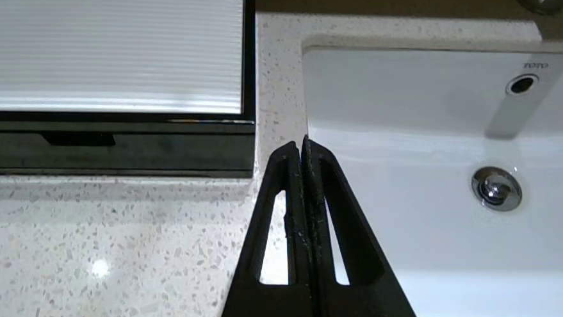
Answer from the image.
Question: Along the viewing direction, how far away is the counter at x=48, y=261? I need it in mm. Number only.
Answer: 255

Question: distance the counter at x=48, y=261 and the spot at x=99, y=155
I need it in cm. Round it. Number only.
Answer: 7

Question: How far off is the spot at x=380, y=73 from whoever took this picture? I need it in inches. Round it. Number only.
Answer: 16

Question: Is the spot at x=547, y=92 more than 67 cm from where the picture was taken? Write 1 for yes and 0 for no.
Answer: 0

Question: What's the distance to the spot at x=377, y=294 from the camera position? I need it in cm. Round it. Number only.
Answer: 8

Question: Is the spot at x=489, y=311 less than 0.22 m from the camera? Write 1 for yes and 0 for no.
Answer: 0

